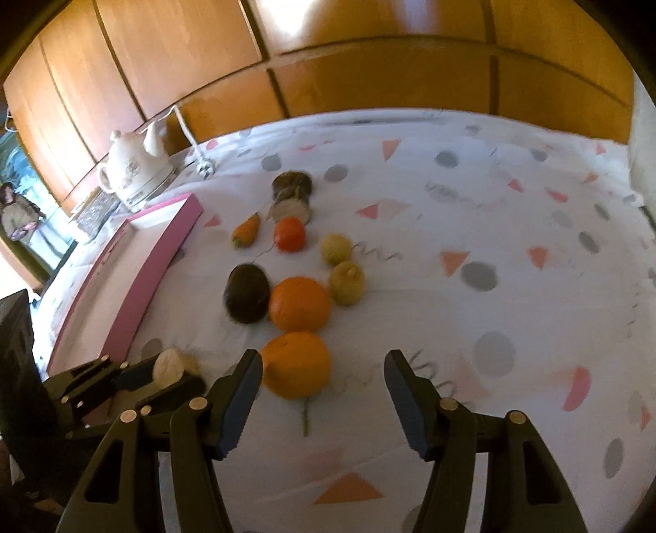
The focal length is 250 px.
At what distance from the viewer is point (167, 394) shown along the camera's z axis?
0.125 m

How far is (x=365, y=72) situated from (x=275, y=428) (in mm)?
480

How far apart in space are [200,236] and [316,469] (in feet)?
0.857

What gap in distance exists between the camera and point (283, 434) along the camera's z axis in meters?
0.127

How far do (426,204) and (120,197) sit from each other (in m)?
0.588

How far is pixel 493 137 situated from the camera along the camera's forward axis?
26.3cm

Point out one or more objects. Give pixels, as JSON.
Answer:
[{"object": "patterned glass block", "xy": [95, 208]}, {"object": "pale coat", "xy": [17, 213]}]

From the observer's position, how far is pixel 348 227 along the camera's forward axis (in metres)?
0.223

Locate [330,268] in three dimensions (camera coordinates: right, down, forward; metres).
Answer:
(0.007, -0.014, 0.197)

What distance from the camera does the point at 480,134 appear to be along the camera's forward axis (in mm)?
273

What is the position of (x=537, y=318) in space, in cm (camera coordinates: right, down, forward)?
(15.1, 2.2, 12.8)

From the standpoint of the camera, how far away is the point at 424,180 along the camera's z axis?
24.0 cm

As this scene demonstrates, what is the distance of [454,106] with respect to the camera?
30.3 cm

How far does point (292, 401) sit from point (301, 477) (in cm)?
4.8

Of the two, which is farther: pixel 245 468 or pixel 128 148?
pixel 128 148

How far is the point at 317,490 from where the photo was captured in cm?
10.3

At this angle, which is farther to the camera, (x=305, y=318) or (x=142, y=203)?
(x=142, y=203)

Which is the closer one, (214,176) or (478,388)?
(478,388)
